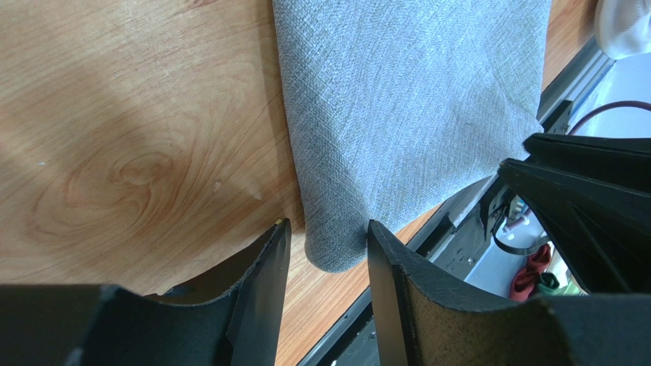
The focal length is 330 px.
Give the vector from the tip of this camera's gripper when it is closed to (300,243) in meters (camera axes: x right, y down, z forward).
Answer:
(-0.014, 0.010, 0.019)

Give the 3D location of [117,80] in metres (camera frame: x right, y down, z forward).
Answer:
(-0.058, -0.029, 0.090)

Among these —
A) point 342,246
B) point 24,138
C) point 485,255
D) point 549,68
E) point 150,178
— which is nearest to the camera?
point 24,138

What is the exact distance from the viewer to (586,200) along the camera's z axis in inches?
5.78

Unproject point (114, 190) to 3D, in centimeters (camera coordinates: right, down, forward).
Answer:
(-6.6, 0.1, 10.0)

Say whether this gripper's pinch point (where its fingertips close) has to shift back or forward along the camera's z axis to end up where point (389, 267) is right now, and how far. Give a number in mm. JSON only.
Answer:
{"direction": "back", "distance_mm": 59}

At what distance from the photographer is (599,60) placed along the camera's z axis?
44.8cm

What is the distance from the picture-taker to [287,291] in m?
0.18

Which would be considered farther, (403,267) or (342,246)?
(342,246)

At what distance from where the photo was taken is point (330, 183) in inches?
5.41

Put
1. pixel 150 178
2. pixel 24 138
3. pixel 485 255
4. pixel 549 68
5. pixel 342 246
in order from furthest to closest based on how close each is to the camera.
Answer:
1. pixel 485 255
2. pixel 549 68
3. pixel 342 246
4. pixel 150 178
5. pixel 24 138

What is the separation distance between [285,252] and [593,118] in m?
0.62

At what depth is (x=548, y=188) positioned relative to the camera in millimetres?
163

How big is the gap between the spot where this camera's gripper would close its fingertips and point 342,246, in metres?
0.01

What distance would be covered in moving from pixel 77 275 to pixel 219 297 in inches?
2.68

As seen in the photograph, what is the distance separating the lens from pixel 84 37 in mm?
82

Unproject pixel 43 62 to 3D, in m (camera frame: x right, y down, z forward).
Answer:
(-0.069, -0.030, 0.079)

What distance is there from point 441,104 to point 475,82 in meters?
0.04

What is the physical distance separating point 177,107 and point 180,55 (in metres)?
0.01

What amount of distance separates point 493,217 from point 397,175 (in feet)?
0.76

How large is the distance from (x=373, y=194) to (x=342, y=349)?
15.1 centimetres

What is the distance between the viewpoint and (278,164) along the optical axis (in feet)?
0.46

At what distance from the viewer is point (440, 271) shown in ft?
0.30

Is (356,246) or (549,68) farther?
(549,68)

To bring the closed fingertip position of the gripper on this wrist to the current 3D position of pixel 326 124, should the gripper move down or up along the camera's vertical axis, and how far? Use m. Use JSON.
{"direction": "up", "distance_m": 0.043}

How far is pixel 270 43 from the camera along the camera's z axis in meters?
0.12

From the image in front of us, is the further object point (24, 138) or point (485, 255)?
point (485, 255)
